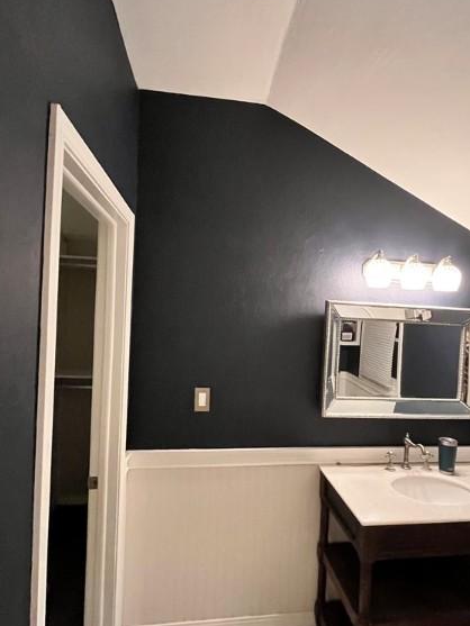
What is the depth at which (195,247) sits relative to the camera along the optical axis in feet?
5.85

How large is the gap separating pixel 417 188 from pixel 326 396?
1.14m

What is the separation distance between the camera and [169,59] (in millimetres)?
1529

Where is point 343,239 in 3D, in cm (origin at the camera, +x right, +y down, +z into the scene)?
(56, -37, 184)

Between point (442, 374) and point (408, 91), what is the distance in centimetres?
133

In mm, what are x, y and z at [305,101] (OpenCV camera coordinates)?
(316, -929, 1630)

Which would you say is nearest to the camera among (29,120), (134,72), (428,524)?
(29,120)

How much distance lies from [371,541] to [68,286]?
248 cm

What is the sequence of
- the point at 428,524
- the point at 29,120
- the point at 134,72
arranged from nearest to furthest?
the point at 29,120 < the point at 428,524 < the point at 134,72

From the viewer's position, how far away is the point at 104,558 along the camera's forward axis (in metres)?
1.55

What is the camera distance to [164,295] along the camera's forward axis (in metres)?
1.77

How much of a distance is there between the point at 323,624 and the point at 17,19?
236cm

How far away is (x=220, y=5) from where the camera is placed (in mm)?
1231

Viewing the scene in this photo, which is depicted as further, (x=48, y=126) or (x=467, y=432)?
(x=467, y=432)

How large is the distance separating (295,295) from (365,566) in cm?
117

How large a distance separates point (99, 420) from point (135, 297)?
0.57 m

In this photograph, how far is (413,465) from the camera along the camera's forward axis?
1.75m

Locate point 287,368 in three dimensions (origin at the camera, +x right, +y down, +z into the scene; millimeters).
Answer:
(267, 281, 1799)

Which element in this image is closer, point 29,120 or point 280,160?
point 29,120

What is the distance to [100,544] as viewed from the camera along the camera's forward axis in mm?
1548

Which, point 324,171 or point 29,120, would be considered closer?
point 29,120

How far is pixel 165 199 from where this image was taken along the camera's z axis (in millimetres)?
1779

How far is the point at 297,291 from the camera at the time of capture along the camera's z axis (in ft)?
5.94
